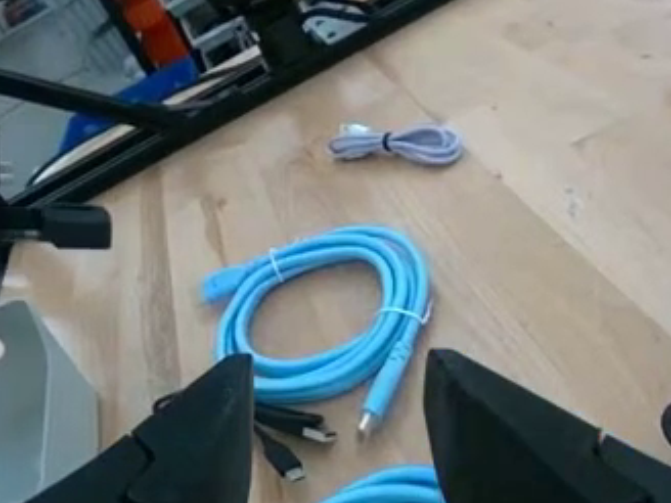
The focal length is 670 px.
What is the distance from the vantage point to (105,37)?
264.1cm

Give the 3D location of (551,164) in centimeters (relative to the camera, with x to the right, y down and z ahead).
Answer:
(13.1, -5.3, 42.1)

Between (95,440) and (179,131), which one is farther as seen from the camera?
(179,131)

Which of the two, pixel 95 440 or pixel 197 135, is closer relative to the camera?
pixel 95 440

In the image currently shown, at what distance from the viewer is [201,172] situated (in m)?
0.620

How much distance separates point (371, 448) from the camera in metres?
0.315

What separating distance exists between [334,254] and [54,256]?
0.342 metres

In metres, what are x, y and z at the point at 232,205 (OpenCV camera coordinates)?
(-0.087, -0.038, 0.547)

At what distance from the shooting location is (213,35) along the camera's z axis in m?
2.269

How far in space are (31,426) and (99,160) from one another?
36.1 cm

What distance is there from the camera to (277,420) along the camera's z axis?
13.16 inches

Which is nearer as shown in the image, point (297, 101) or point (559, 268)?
point (559, 268)

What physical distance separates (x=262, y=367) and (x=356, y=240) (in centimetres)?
10.1

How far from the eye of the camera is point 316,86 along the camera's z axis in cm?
66.3

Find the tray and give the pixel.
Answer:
(35, 393)

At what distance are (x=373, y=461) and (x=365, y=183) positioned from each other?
0.772ft

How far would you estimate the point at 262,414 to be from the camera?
339 millimetres

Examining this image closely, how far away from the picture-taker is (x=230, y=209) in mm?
545
